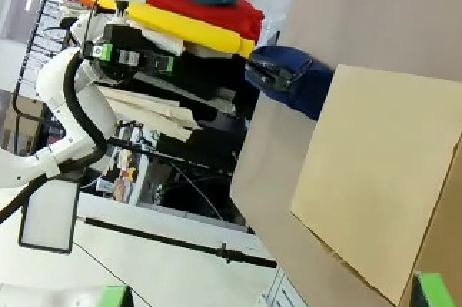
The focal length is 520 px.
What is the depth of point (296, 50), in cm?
85.1
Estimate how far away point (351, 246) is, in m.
0.467
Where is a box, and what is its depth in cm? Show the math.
Location: (416, 166)
Opposite edges: (372, 286), (447, 81)
Size in pixels = √((447 − 372)² + (286 − 81)²) = 218 px
Actual size ≈ 18.0 cm
Depth = focal length × actual size ÷ size in pixels = 520 × 18.0 ÷ 218 = 42.9 cm
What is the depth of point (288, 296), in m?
1.000
